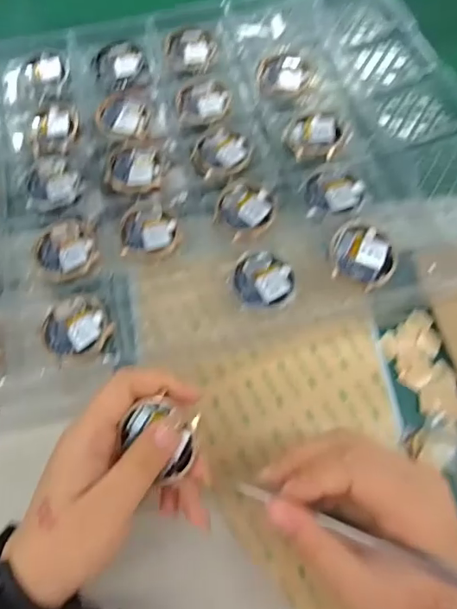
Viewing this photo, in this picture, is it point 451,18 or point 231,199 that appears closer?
point 231,199

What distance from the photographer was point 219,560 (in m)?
0.335

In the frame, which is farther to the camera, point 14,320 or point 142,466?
point 14,320

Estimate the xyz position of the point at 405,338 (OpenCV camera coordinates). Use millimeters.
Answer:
(120, 21, 361)

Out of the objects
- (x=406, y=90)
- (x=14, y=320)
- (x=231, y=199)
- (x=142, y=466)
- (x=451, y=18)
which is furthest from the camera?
(x=451, y=18)

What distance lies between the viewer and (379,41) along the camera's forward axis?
0.435 meters

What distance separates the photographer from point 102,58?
398 millimetres

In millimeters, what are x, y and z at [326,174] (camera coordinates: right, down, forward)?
(72, -99, 368)

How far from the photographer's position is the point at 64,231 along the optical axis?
0.348 m

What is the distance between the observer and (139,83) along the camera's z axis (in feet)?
1.356

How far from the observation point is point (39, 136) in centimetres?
37.3

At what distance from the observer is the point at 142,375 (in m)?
0.271

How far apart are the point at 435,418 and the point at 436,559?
0.357 feet

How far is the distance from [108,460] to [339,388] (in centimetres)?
16.6

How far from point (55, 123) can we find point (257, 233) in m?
0.192

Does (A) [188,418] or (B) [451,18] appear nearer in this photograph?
(A) [188,418]

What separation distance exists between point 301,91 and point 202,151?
0.325 feet

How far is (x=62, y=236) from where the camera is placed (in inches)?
13.63

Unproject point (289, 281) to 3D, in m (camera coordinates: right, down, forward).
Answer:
(0.039, -0.018, 0.338)

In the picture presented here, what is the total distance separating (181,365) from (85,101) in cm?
23.5

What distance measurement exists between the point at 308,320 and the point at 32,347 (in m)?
0.194

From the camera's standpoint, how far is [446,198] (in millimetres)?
388

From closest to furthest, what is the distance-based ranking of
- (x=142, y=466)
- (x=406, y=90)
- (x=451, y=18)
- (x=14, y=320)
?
(x=142, y=466) → (x=14, y=320) → (x=406, y=90) → (x=451, y=18)
